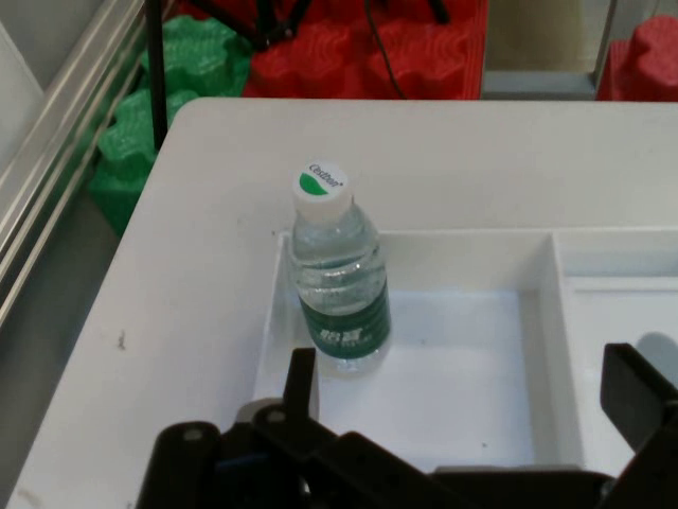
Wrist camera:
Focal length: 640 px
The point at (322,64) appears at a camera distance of thirty-one inches.
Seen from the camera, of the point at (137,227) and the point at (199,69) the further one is the point at (199,69).
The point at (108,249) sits thirty-eight inches from the camera.
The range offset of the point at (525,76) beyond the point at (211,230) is thirty inches.
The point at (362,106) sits twenty-six inches from the camera.
